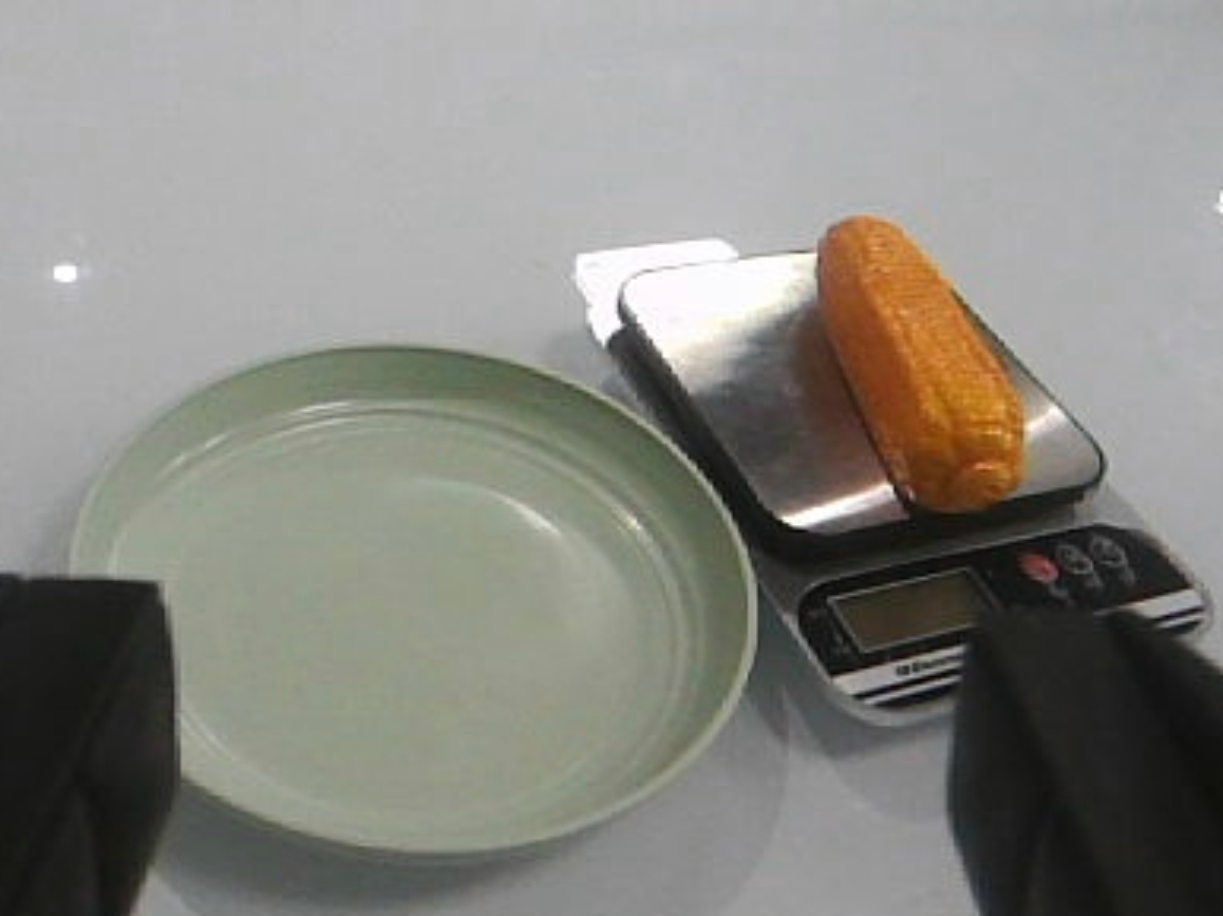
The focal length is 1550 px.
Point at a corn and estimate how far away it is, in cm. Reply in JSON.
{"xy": [920, 359], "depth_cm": 49.1}
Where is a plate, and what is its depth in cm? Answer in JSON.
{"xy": [413, 591], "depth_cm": 46.8}
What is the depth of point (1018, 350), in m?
0.638
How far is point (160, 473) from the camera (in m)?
0.473
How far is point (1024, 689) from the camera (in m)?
0.098
